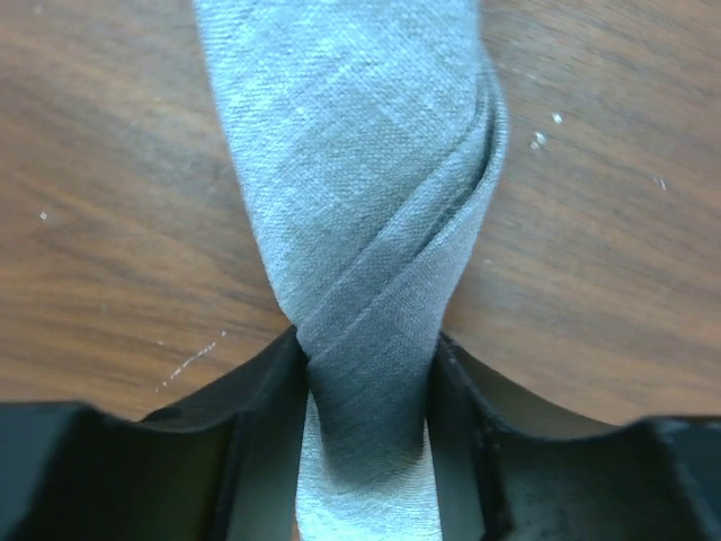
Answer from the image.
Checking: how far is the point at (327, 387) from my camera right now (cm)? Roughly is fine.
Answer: 12 cm.
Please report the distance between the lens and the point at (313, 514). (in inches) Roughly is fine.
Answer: 6 in.
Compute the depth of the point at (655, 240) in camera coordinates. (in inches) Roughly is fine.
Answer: 5 in.
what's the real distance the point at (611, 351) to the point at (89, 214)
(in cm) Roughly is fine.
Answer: 18 cm.
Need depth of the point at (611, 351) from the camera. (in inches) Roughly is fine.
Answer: 6 in.
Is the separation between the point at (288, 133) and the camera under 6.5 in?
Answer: Yes.
